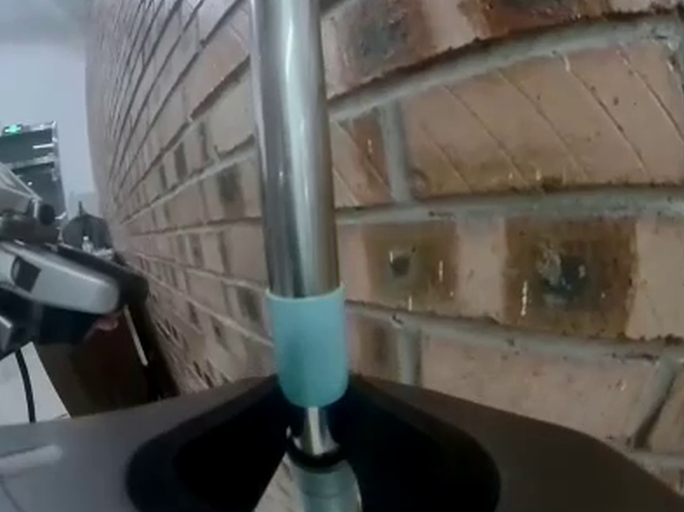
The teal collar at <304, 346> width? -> 2.4 cm.
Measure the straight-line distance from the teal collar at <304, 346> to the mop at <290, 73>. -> 8.3 cm.
